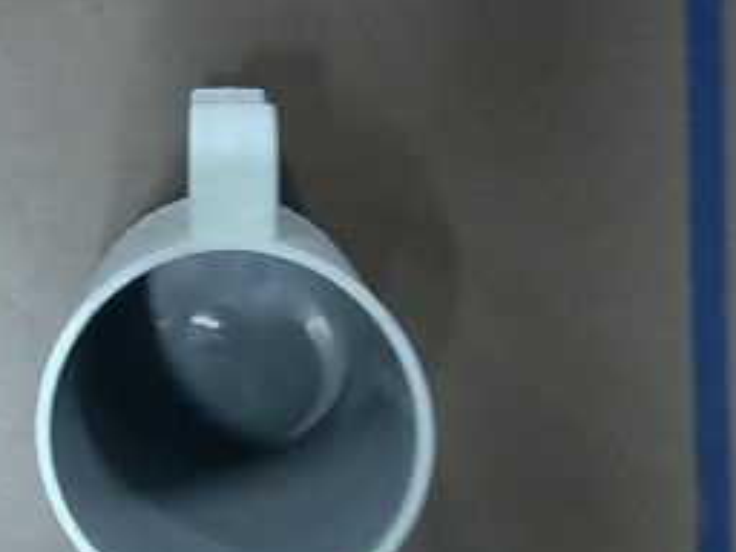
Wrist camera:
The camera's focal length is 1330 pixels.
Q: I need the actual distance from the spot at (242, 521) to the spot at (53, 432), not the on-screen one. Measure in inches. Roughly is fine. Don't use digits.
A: three inches
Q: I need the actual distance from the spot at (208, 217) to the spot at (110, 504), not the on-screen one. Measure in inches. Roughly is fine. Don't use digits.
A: three inches
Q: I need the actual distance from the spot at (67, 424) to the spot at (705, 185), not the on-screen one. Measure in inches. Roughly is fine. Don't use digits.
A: seven inches
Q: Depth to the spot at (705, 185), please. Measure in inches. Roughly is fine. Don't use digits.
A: fifteen inches
